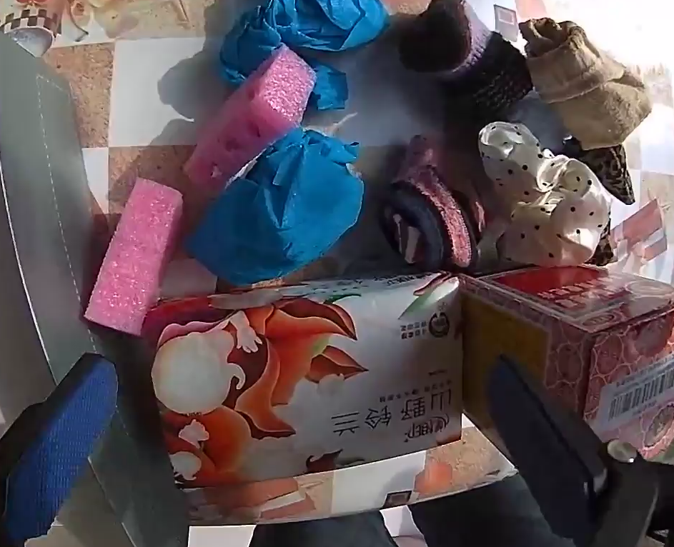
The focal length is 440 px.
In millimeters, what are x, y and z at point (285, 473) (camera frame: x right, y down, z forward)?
(-24, 100, 202)

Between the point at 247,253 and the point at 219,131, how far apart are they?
0.054 meters

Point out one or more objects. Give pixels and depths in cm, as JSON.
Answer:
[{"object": "striped purple sock", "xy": [427, 216], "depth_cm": 20.5}, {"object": "tan fleece sock", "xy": [590, 86], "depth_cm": 17.3}, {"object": "purple knitted sock", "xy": [447, 38], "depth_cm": 18.8}, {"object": "open grey box", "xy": [26, 188], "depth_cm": 13.5}]

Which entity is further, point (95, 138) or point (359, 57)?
point (359, 57)

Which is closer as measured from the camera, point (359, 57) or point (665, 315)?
point (665, 315)

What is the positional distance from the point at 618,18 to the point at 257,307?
368 millimetres

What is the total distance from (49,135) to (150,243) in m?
0.072

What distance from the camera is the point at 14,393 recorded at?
0.219 m

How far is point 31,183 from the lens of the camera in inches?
5.53

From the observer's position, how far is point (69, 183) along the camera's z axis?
0.183 m

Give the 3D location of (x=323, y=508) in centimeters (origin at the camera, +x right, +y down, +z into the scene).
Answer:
(-0.6, 16.6, 27.9)

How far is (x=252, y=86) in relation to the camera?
6.76 inches

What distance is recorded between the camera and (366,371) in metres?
0.199

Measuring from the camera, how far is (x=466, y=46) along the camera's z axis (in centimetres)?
18.5

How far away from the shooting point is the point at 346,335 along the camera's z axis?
0.641 feet

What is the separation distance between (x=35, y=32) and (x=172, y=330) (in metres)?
0.198

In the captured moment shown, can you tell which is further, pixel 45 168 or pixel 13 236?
pixel 45 168

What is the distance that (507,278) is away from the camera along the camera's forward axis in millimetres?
206
